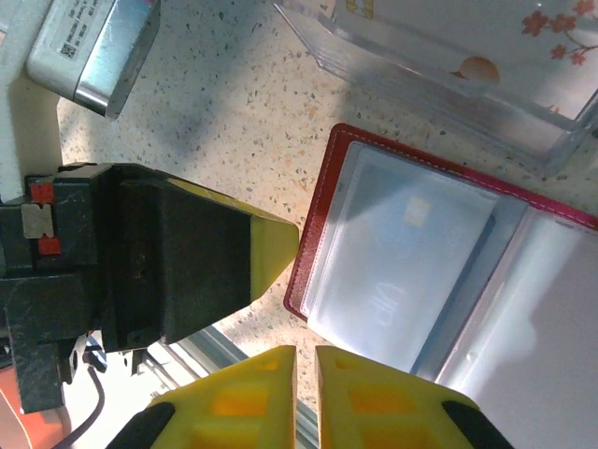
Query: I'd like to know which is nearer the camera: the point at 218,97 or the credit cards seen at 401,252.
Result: The credit cards seen at 401,252 is closest.
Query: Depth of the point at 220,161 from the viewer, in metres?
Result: The depth is 0.217 metres.
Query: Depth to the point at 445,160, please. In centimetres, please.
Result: 14.2 centimetres, roughly.
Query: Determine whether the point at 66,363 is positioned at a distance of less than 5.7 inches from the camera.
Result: Yes
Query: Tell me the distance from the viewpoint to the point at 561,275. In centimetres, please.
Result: The depth is 12.1 centimetres.
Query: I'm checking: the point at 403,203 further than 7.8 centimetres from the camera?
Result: Yes
